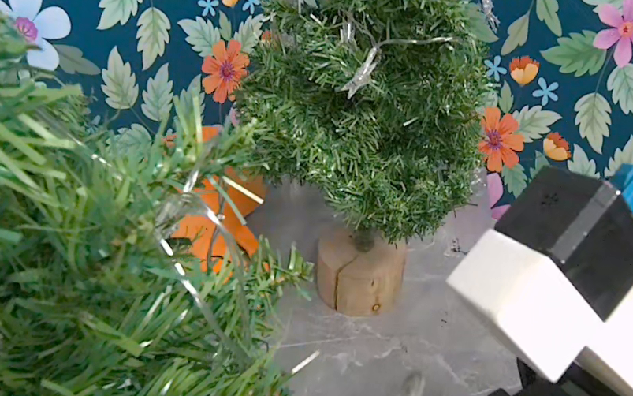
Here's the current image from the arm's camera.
Of the point at [154, 375] and the wooden stump @ [360, 274], the lower depth value goes to the point at [154, 375].
The distance from the camera to the point at [159, 36] is 73.7 centimeters.
Between the point at [575, 341] and the point at [616, 149], the more distant from the lens is the point at [616, 149].
The point at [195, 386] lies at a distance from the wooden stump @ [360, 274] of about 34.3 centimeters.
Going straight from the point at [616, 149] to the point at [619, 203] covers 57.0 centimeters.
The vector from the point at [575, 341] to the point at [154, 375] has a length of 13.4 centimeters.
Judging by eye, the point at [608, 298] is 11.9 centimeters from the camera.
Seen from the camera, of the point at [619, 203] and the point at [195, 386] the further one is the point at [195, 386].
